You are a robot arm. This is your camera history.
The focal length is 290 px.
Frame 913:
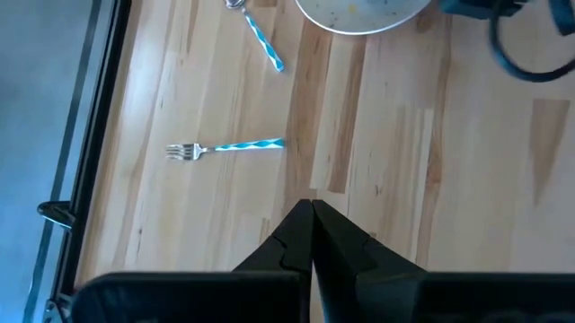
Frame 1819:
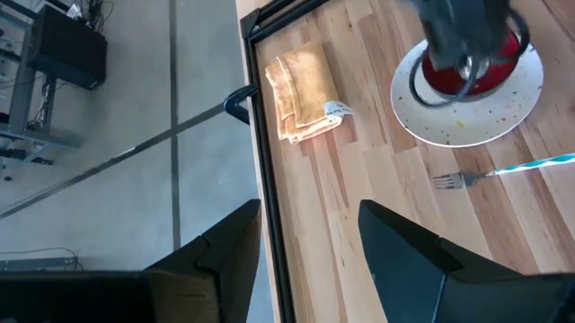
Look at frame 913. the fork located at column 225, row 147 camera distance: 0.409 m
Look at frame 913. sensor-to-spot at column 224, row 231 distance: 0.400 m
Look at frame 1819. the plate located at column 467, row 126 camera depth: 0.438 m
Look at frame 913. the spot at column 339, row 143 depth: 0.366 m
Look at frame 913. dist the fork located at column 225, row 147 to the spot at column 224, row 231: 0.116 m
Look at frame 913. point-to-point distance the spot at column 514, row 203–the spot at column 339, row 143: 0.198 m
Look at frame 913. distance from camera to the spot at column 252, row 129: 0.405 m
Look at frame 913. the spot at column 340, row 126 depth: 0.368 m
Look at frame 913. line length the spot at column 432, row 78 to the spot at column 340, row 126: 0.120 m
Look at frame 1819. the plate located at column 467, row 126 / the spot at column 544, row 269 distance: 0.210 m
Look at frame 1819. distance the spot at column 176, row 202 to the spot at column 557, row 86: 2.052 m
